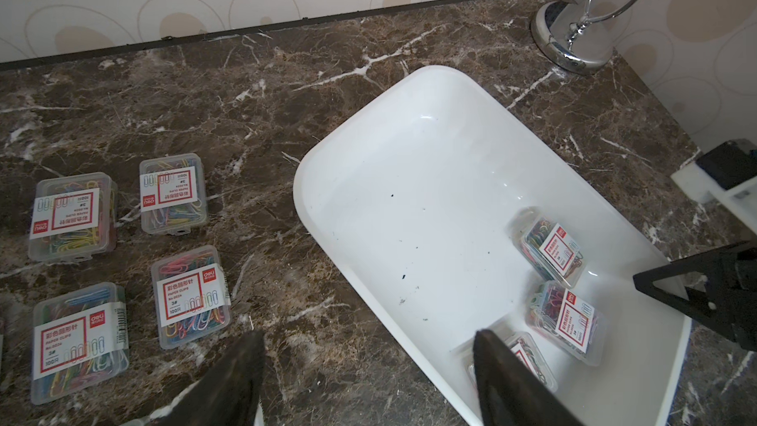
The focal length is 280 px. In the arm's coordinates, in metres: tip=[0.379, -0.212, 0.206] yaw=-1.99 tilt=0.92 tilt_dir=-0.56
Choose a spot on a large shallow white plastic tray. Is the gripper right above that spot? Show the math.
Large shallow white plastic tray: pixel (413, 185)
Where the gripper would land: (330, 335)
Error right in the image ≈ 0.090 m
Error up in the image ≈ 0.151 m
Image right, in the arm's axes = (cos(yaw), sin(yaw)) = (cos(-1.99), sin(-1.99)) = (-0.407, -0.913)
Image up, in the arm's axes = (-sin(yaw), cos(yaw)) = (0.913, -0.407)
Move = error right × image right + error up × image up = 0.090 × (-0.407, -0.913) + 0.151 × (0.913, -0.407) = (0.101, -0.144) m
New position = tip + move = (0.379, -0.212) + (0.101, -0.144) = (0.480, -0.356) m
Length of the move = √(0.101² + (-0.144)²) = 0.176 m
Lined up (within 0.02 m)? 0.176 ≥ 0.02, so no
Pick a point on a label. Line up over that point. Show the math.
Label: pixel (86, 335)
Where the gripper would land: (330, 335)
Error right in the image ≈ -0.188 m
Error up in the image ≈ 0.003 m
Image right, in the arm's axes = (cos(yaw), sin(yaw)) = (cos(-1.99), sin(-1.99)) = (-0.407, -0.913)
Image up, in the arm's axes = (-sin(yaw), cos(yaw)) = (0.913, -0.407)
Move = error right × image right + error up × image up = -0.188 × (-0.407, -0.913) + 0.003 × (0.913, -0.407) = (0.079, 0.170) m
New position = tip + move = (0.379, -0.212) + (0.079, 0.170) = (0.458, -0.042) m
Length of the move = √(0.079² + 0.170²) = 0.187 m
Already lined up (within 0.02 m)? 0.187 ≥ 0.02, so no
